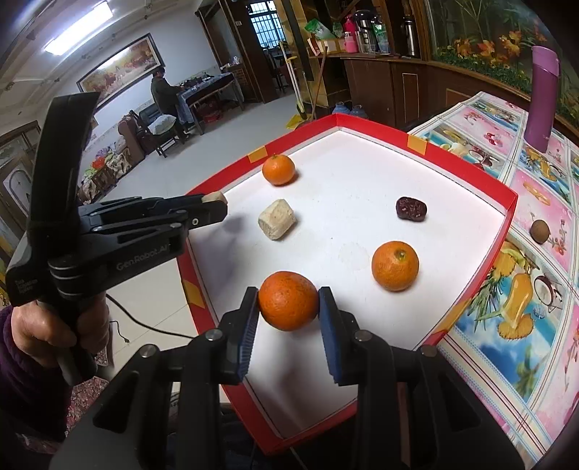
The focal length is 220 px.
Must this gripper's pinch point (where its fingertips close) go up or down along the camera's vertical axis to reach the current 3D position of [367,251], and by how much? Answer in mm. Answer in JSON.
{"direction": "up", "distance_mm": 27}

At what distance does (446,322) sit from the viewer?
0.092m

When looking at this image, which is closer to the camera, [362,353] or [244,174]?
[362,353]

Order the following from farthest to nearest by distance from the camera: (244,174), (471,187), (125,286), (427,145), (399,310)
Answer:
(125,286), (244,174), (427,145), (471,187), (399,310)

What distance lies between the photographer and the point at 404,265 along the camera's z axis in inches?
4.53

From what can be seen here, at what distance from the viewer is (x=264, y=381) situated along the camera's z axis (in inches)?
4.65

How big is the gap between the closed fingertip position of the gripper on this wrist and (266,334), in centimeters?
3.2

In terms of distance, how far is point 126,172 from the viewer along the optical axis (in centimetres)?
315.3

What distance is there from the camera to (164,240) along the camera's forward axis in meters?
0.106

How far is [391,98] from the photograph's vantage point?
1109 millimetres

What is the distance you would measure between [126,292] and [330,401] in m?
1.764

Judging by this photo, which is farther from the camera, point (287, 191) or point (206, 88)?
point (206, 88)

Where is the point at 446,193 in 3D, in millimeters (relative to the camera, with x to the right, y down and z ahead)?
(150, -42, 167)

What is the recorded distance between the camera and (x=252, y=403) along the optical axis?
0.341 ft

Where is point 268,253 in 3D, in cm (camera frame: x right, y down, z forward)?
(-1.5, 1.2, 18.0)

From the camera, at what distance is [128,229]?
107 millimetres

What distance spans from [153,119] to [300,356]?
4.424 meters

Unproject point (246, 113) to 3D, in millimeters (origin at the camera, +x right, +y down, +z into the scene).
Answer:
(-618, -1912, 2979)

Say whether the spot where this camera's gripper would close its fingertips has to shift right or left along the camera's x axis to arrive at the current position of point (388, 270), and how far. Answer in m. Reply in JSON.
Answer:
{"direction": "right", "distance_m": 0.058}

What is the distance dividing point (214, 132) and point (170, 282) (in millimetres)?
2358

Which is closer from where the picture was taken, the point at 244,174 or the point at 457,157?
the point at 457,157

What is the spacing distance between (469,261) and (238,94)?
3.840 meters

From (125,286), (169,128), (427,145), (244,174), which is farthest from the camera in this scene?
(169,128)

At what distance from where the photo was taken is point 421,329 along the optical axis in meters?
0.111

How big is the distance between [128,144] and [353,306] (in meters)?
4.336

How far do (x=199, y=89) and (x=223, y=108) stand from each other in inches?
33.14

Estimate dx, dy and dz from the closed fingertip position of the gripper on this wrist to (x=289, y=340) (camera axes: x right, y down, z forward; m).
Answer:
(0.001, 0.028, 0.003)
